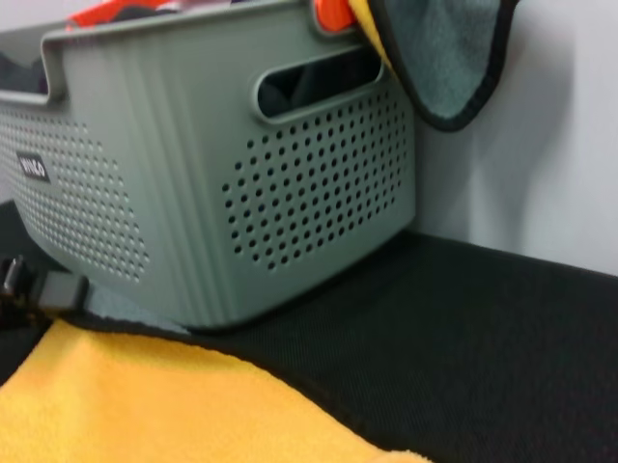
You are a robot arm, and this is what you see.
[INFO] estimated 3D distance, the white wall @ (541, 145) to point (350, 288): 16.6 cm
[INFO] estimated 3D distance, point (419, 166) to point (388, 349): 19.6 cm
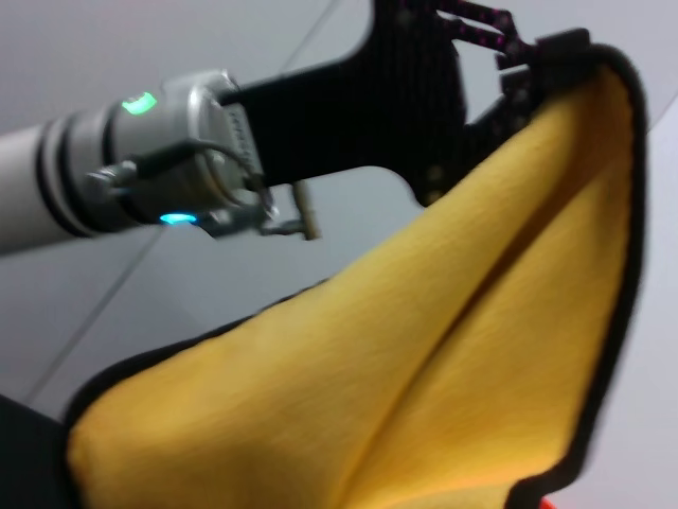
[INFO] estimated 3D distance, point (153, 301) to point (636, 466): 46.3 cm
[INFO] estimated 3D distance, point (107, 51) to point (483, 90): 37.2 cm
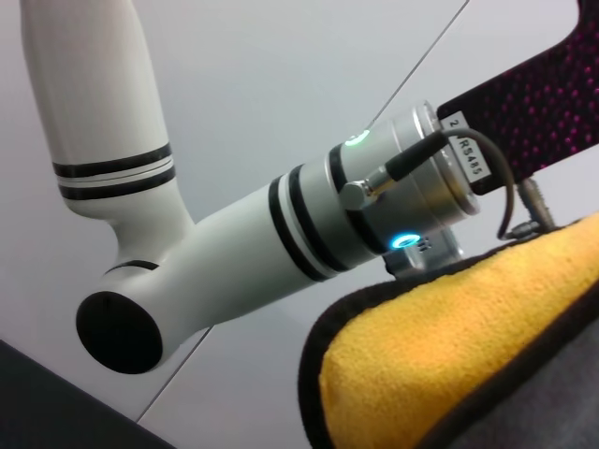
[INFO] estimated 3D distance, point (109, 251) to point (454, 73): 41.3 cm
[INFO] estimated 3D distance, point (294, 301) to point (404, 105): 24.8 cm
